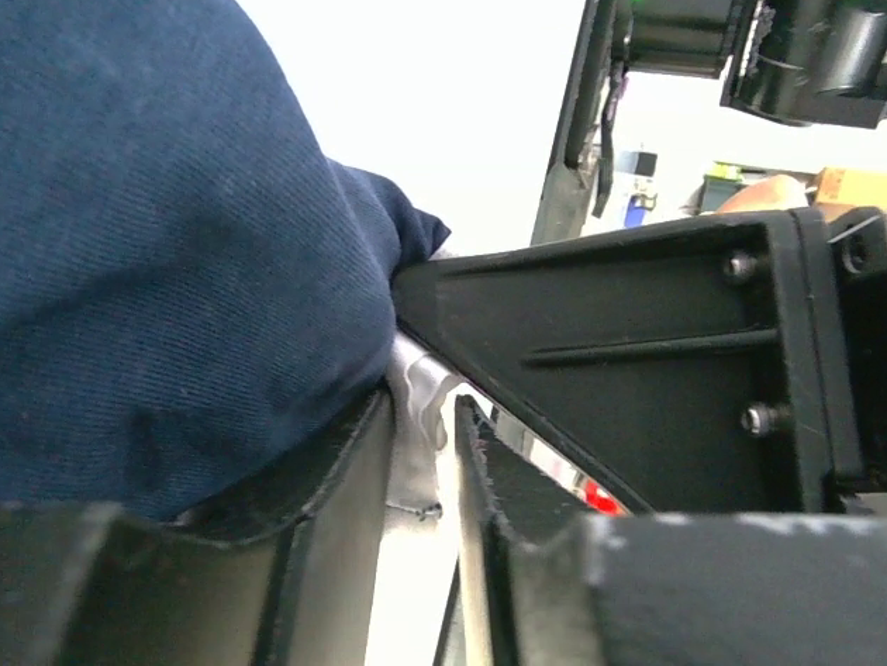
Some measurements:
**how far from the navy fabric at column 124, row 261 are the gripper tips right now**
8.7 cm

